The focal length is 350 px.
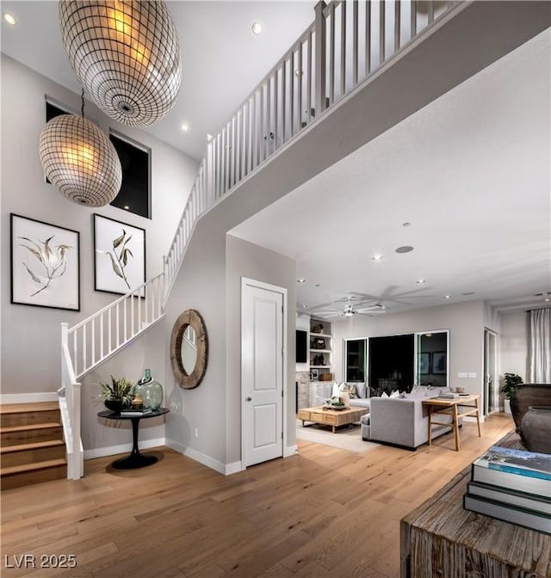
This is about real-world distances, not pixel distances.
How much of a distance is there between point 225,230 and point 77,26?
2.58m

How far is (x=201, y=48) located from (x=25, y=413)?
5218mm

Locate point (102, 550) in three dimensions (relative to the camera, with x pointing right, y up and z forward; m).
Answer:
(-1.25, -1.91, 2.53)

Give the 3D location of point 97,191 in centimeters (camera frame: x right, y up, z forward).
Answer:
(-162, 89, 317)

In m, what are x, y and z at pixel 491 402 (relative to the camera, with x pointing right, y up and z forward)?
(5.68, -3.00, 9.16)

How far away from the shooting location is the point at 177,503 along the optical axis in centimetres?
329

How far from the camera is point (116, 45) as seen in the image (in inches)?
73.0

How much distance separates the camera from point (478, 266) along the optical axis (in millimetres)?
5586

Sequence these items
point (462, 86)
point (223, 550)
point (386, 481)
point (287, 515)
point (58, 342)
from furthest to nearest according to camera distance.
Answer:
point (58, 342) > point (386, 481) > point (287, 515) > point (223, 550) > point (462, 86)

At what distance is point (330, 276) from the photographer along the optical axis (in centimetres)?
625

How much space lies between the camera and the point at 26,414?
13.3 feet

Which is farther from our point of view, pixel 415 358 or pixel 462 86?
pixel 415 358

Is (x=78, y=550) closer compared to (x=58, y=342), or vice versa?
(x=78, y=550)

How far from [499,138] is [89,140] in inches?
130

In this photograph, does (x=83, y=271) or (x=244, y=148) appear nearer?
(x=244, y=148)

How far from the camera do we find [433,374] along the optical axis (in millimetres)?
9133

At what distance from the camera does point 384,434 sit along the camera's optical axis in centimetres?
559

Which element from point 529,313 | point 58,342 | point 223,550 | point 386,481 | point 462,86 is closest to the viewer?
point 462,86

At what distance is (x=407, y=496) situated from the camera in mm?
3527

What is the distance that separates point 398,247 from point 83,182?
147 inches

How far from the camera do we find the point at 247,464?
4.23m

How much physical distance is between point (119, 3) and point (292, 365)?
13.9 ft

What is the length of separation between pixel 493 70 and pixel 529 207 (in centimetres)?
214
